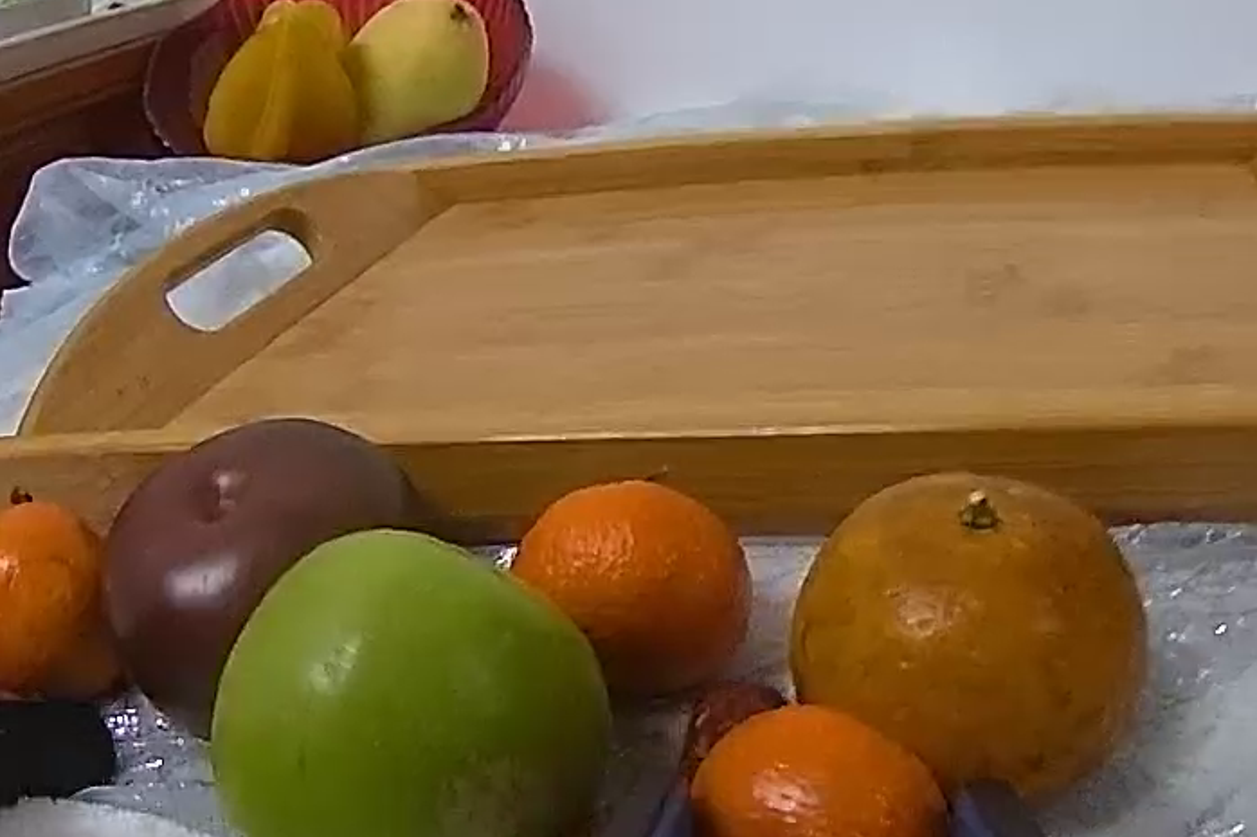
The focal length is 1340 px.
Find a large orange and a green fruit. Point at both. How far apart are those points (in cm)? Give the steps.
Large orange: pixel (969, 620), depth ≈ 17.7 cm
Green fruit: pixel (409, 710), depth ≈ 16.6 cm
Gap in the image plane ≈ 7.3 cm
Depth gap = 17.7 - 16.6 = 1.1 cm
Total distance = sqrt(gap in the image plane^2 + depth gap^2) = sqrt(7.3^2 + 1.1^2) = 7.4 cm
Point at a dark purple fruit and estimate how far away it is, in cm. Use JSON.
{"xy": [229, 513], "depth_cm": 21.9}
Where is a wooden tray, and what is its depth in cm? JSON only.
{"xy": [1140, 319], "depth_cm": 32.4}
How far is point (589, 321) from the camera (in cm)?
36.3
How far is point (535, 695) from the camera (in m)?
0.175
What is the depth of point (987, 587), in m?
0.179
